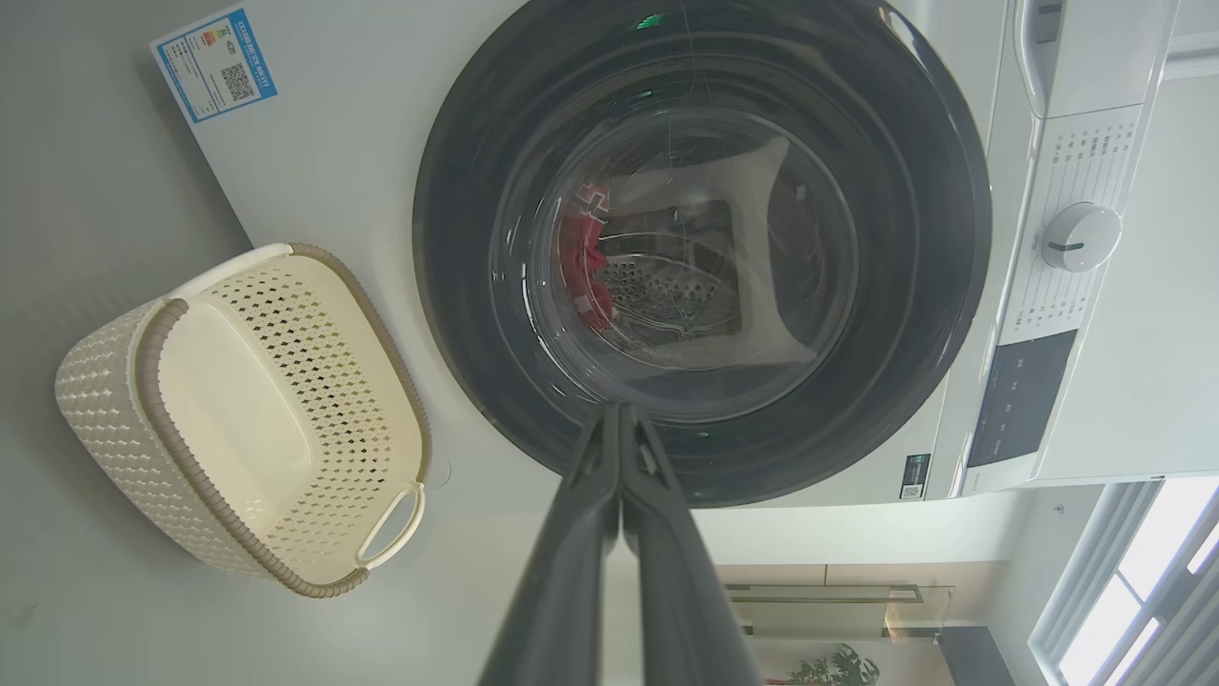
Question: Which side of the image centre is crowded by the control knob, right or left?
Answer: Right.

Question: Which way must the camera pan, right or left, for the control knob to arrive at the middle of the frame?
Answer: Right.

